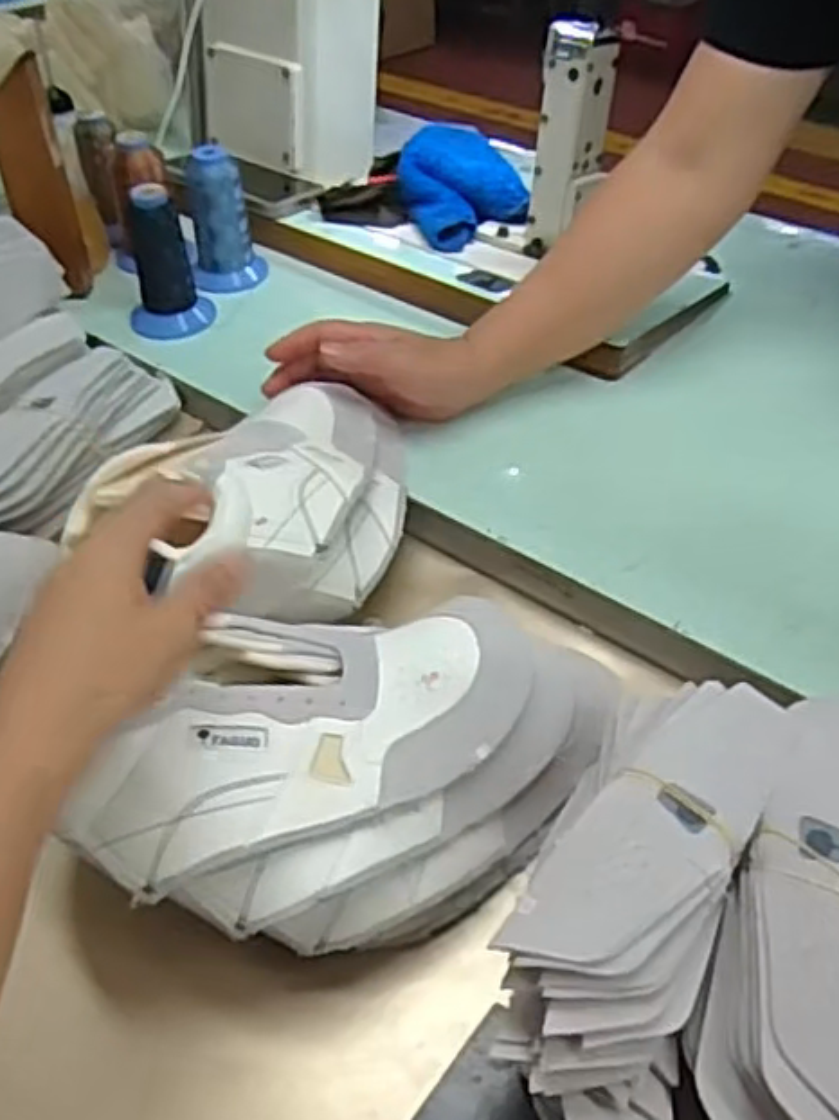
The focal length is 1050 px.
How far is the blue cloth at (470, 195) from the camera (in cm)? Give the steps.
Edges: (398, 189), (527, 189)
Real size ≈ 11.9 cm
Size in the image = 527 − 398 = 129 px
Depth = focal length × real size ÷ size in the image = 1050 × 11.9 ÷ 129 = 96.9 cm
